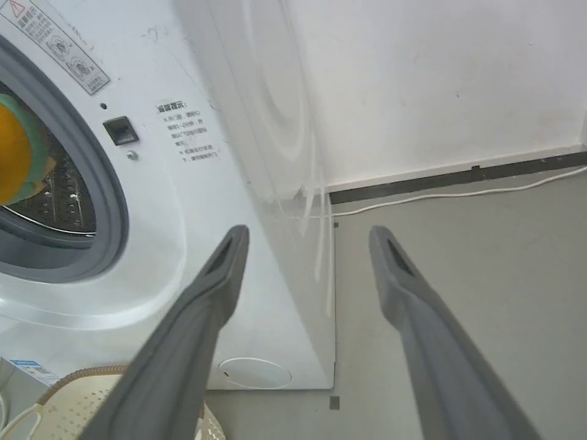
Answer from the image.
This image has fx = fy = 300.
**Question:** The spot at pixel (435, 421) closer than 25 millimetres to the lens?
**Answer:** no

**Question:** The spot at pixel (532, 383) closer than 1000 millimetres to the lens?
**Answer:** yes

**Question:** The spot at pixel (92, 93) closer than 100 millimetres to the lens?
**Answer:** no

**Question:** The spot at pixel (517, 169) closer than 1000 millimetres to the lens?
**Answer:** yes

**Question:** The spot at pixel (36, 345) closer than 400 millimetres to the lens?
**Answer:** no

**Question:** The spot at pixel (430, 113) closer than 1000 millimetres to the lens?
**Answer:** yes

**Question:** What's the distance between the spot at pixel (517, 169) and the spot at pixel (435, 421), in millimetres? Just the number.
**Answer:** 891

**Question:** Depth reading at the spot at pixel (485, 242), in millimetres? Just the number.
**Answer:** 640

